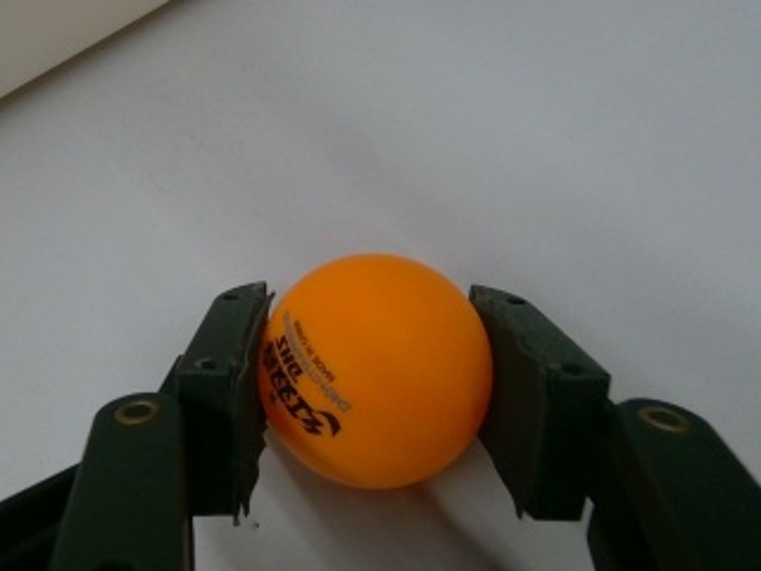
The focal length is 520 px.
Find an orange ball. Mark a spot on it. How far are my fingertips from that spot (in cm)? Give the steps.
Where the fingertips would meet: at (356, 315), depth ~ 11.2 cm
Orange ball: at (374, 369), depth ~ 6.3 cm
Forward = object depth - fingertip depth = 6.3 - 11.2 = -4.9 cm
Right of the fingertips ~ -0.2 cm
Down from the fingertips ~ 0.4 cm
Distance = sqrt(forward**2 + right**2 + down**2) = sqrt((-4.9)**2 + (-0.2)**2 + 0.4**2) = 4.9 cm
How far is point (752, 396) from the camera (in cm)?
10.6
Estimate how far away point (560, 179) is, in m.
0.134
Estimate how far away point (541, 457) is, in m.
0.066
